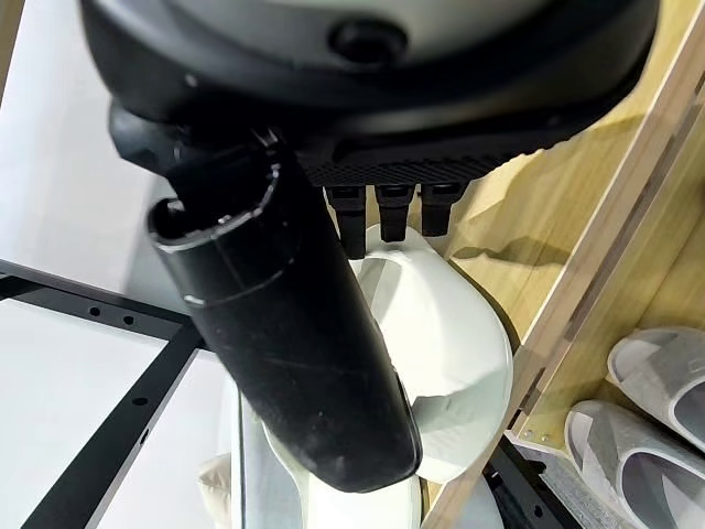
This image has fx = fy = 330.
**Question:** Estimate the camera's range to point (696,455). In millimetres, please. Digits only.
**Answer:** 301

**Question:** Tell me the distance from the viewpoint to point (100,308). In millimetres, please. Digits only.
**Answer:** 359

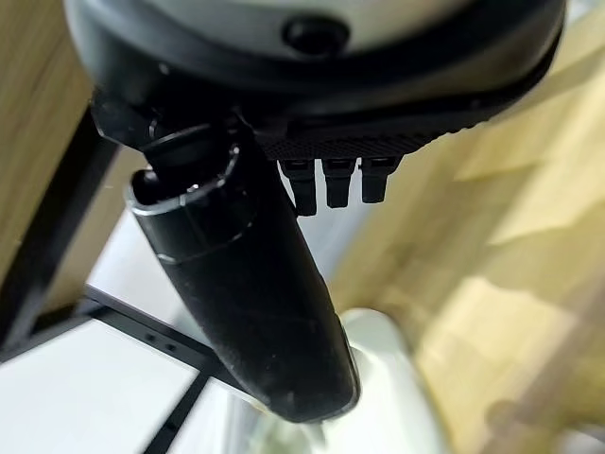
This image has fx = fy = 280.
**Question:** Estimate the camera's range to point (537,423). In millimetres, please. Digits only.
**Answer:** 156

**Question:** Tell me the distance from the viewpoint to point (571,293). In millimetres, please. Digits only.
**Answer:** 167

